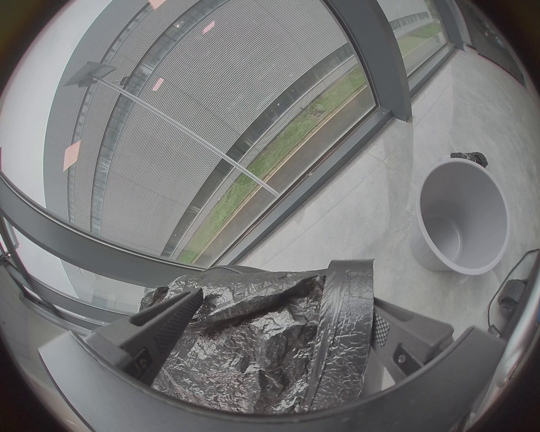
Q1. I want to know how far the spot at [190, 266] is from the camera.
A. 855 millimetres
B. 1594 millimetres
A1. A. 855 millimetres

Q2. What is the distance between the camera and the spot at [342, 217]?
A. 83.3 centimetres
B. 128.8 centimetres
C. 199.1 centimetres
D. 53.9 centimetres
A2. D. 53.9 centimetres

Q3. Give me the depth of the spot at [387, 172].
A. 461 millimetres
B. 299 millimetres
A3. A. 461 millimetres

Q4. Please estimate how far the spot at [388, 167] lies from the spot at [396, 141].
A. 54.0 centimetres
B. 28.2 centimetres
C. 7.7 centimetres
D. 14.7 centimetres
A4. D. 14.7 centimetres

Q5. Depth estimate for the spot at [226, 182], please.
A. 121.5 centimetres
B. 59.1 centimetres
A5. B. 59.1 centimetres

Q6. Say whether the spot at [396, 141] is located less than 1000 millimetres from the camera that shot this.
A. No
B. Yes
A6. B. Yes

